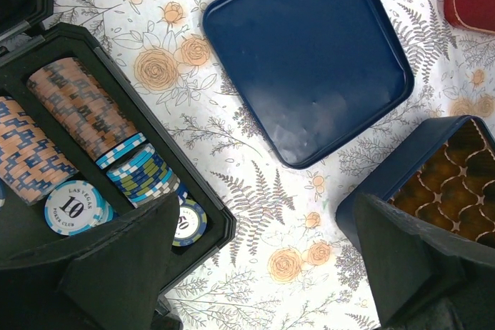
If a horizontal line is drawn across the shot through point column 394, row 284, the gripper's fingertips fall above it.
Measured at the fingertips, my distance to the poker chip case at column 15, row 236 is 197mm.
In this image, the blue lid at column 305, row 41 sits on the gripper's right.
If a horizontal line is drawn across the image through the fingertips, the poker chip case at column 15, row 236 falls below it.
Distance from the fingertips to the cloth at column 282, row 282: 217mm.
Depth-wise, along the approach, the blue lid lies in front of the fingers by 225mm.
